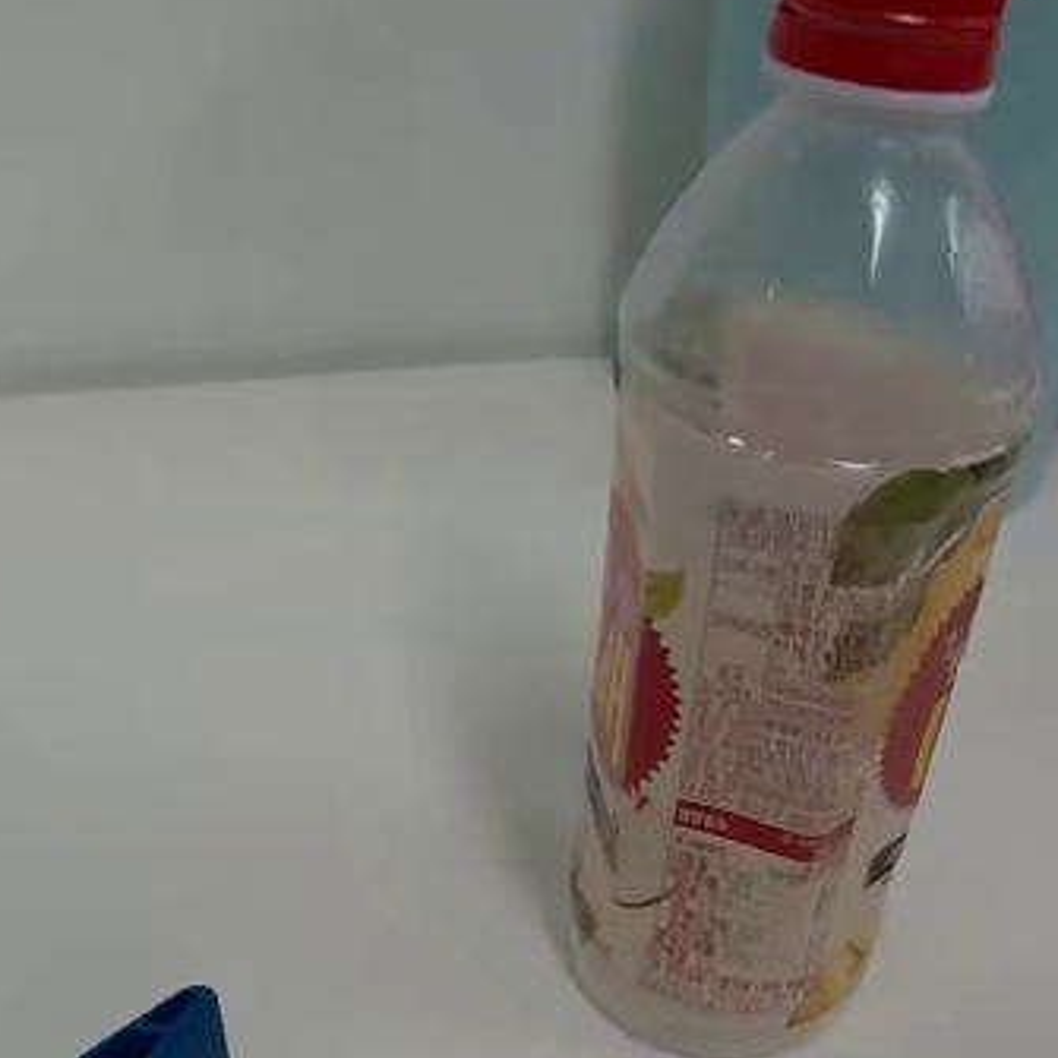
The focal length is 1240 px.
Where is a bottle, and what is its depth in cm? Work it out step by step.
Position in the image: (797, 560)
Endpoints: (613, 453), (1010, 489)
Apparent span = sqrt((1010 - 613)^2 + (489 - 453)^2) = 399 px
Real span: about 6.3 cm
Distance = focal length * real span / apparent span = 1240 * 6.3 / 399 = 19.6 cm
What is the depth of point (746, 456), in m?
0.178
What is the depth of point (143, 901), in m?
0.269
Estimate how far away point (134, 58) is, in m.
0.402
